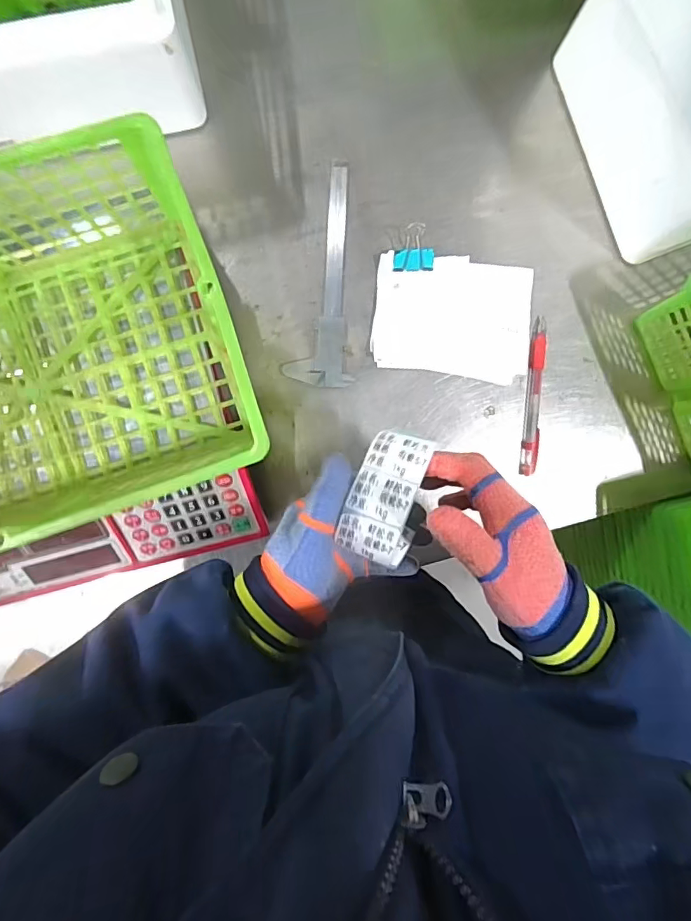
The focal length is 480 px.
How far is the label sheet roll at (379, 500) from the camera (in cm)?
31.9
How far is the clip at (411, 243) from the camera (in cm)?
47.7
